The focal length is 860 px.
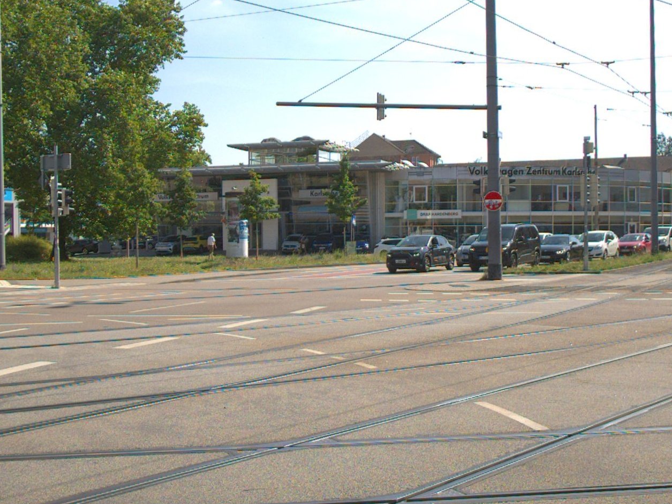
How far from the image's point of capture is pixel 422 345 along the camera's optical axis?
12.3m

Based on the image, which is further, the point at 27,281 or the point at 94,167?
the point at 94,167

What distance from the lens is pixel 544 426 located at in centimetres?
712

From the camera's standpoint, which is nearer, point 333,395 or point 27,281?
point 333,395

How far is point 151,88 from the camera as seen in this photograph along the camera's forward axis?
5670 centimetres

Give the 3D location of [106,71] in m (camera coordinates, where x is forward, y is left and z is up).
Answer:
(50.40, 13.54, 10.14)

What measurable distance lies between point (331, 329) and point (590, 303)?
23.8 feet

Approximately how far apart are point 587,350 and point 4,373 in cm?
743

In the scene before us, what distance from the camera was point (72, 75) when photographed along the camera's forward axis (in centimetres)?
4578

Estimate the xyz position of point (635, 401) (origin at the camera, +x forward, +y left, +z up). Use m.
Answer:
(8.13, -2.77, -1.32)

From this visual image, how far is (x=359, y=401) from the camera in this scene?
26.9 feet

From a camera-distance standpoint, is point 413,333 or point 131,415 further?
point 413,333

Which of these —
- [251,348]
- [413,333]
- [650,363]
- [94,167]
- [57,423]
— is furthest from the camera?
[94,167]

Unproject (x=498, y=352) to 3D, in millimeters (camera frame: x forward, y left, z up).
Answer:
(11472, -2133, -1259)

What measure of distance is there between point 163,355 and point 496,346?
14.9 ft

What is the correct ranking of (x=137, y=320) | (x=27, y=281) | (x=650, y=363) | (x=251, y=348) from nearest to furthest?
(x=650, y=363) → (x=251, y=348) → (x=137, y=320) → (x=27, y=281)

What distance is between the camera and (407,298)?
2098 centimetres

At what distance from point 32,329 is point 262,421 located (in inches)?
340

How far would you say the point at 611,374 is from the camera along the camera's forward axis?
9.69 metres

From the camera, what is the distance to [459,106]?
28429 mm

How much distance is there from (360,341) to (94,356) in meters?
3.87

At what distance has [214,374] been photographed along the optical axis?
32.1 ft

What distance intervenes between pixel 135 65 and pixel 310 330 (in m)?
43.3
